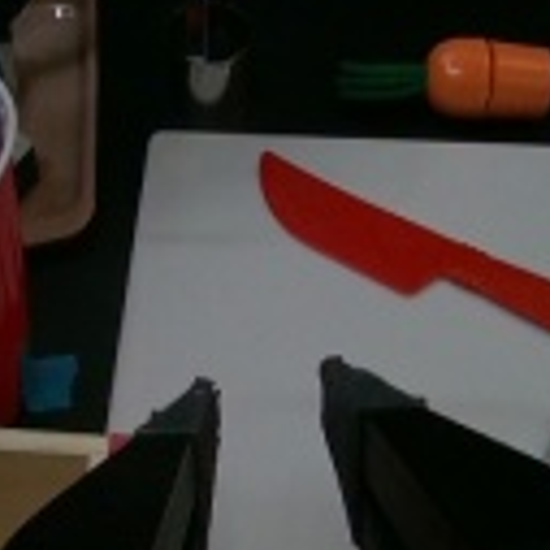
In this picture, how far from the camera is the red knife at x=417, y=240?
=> 13.5 inches.
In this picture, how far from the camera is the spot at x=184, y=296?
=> 12.7 inches.
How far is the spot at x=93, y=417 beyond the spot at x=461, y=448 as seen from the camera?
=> 7.4 inches.
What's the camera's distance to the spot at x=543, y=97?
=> 15.2 inches.
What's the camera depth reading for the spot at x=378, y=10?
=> 18.2 inches.
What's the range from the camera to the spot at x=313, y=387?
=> 11.7 inches.
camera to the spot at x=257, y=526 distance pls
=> 10.3 inches.
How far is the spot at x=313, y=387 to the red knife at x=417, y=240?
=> 3.4 inches.
